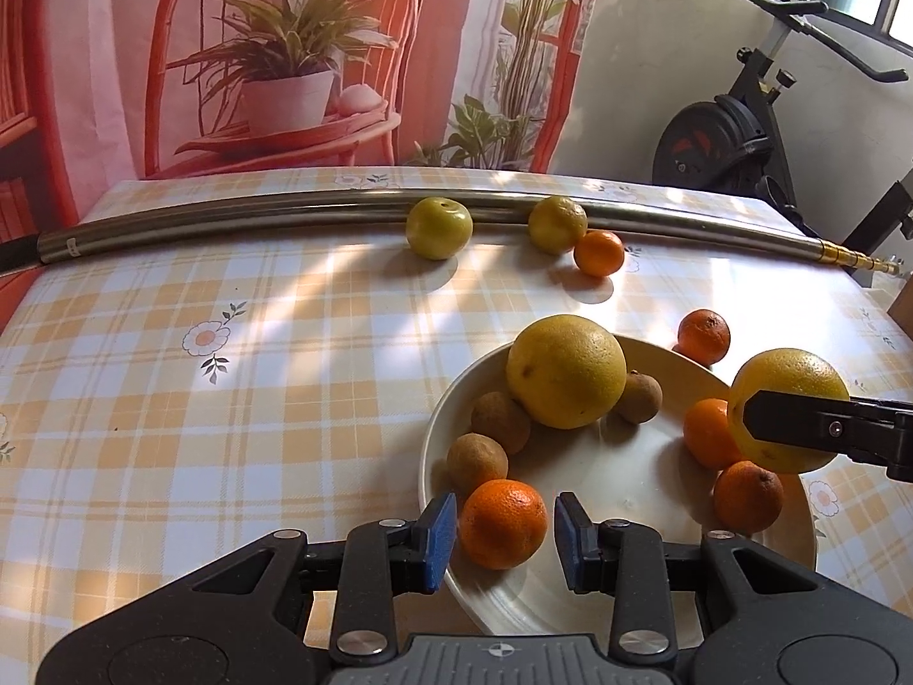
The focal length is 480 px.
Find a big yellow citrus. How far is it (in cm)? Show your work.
Pixel: (566, 370)
Endpoints: (528, 326), (605, 414)
Size in pixels = √((605 − 528)² + (414 − 326)²) = 117 px
Real size ≈ 5.4 cm
Depth = focal length × real size / size in pixels = 480 × 5.4 / 117 = 22.2 cm
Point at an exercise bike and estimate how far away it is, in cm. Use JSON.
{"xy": [736, 135], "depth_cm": 105.7}
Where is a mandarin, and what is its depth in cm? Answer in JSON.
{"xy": [704, 337], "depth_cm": 29.1}
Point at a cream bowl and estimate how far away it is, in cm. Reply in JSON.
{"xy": [614, 468], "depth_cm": 23.2}
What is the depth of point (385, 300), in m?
0.29
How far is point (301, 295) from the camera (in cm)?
28.5
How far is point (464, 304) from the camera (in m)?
0.30
